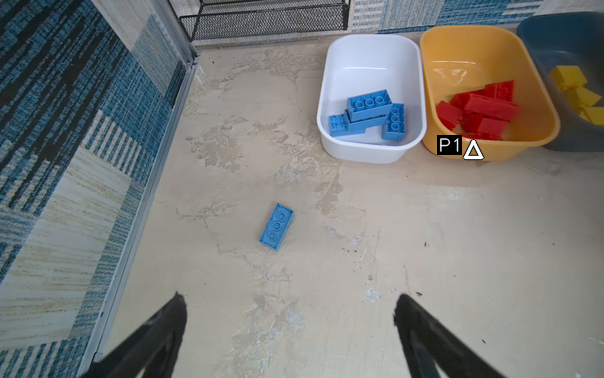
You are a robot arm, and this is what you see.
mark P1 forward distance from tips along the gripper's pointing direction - 23 centimeters
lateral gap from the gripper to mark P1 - right: 27 centimeters
